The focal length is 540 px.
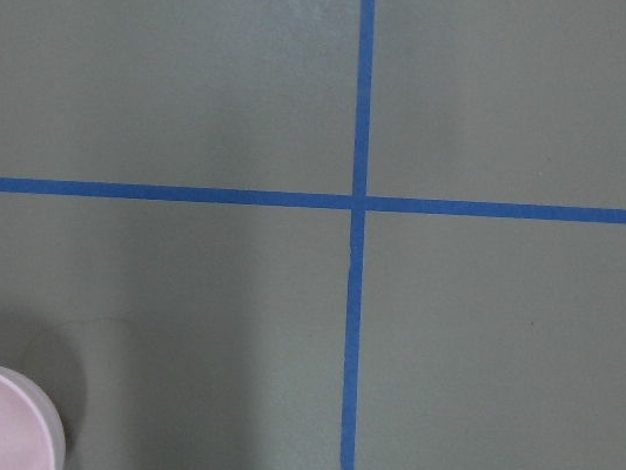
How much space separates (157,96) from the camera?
0.381 metres

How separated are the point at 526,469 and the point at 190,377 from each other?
0.806ft

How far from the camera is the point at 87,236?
1.248ft

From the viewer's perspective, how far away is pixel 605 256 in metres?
0.388

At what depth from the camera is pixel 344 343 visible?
38.4 centimetres

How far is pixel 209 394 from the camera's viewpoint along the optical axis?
382 mm

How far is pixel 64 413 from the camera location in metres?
0.381

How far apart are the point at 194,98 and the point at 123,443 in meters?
0.248

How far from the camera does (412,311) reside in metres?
0.385

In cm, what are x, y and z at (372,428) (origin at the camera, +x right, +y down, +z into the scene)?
(4.2, 13.6, 38.4)

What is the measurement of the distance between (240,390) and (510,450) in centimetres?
19.5

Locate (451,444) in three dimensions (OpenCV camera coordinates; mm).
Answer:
(98, 148, 385)

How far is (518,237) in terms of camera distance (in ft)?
1.269

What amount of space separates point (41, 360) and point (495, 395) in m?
0.320

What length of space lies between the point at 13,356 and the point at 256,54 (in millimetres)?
273

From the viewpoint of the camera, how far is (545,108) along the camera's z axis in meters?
0.387

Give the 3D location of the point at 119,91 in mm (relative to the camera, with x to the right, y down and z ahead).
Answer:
(-137, -102, 381)

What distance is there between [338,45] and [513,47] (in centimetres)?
12.5
